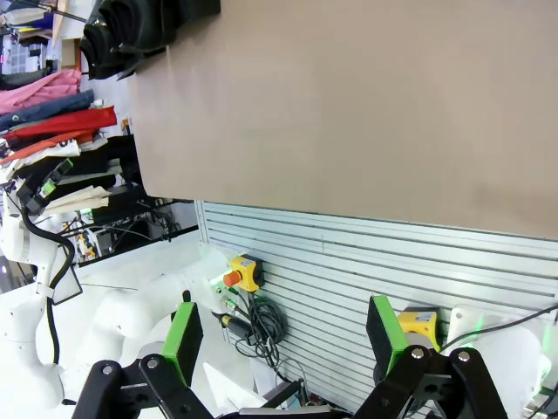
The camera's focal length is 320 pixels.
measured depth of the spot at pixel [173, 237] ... 126 centimetres
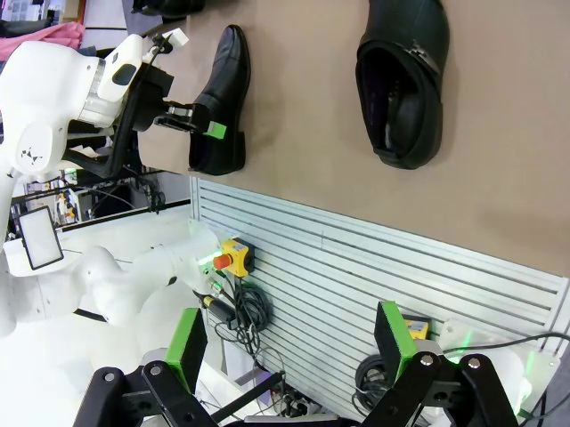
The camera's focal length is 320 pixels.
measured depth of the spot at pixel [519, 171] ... 28 centimetres
